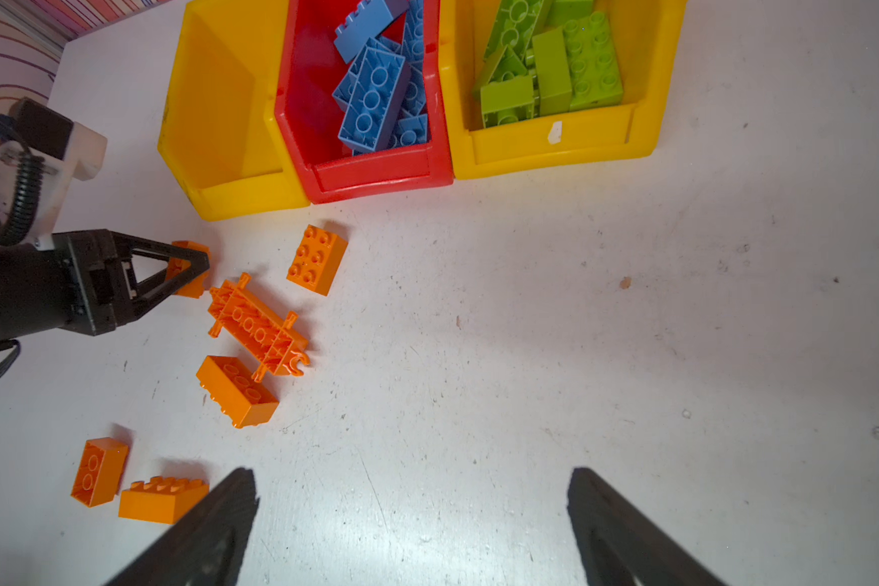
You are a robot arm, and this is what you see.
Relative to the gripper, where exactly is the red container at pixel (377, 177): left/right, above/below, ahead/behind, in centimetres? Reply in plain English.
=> 1.9 centimeters to the left, 4.7 centimeters up and 20.3 centimeters forward.
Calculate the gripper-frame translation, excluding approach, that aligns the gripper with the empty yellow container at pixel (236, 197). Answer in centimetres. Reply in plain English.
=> Slide 14.6 centimeters to the left and 2.6 centimeters up.
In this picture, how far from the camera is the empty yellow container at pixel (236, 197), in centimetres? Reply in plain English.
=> Its depth is about 29.7 centimeters.
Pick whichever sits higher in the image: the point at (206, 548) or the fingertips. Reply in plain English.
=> The fingertips are higher in the image.
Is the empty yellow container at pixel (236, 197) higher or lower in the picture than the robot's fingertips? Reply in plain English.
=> In the picture, the empty yellow container at pixel (236, 197) appears higher than the robot's fingertips.
